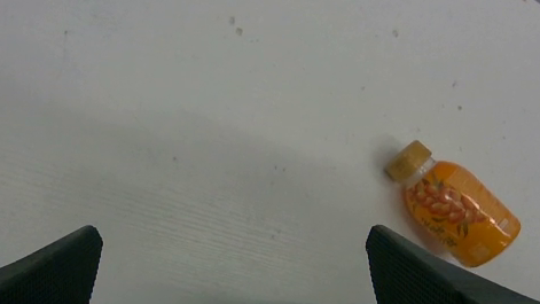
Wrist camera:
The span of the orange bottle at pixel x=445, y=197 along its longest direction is 119mm.
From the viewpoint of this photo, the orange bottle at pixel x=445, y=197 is 382mm away.
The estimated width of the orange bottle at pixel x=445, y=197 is 60mm.
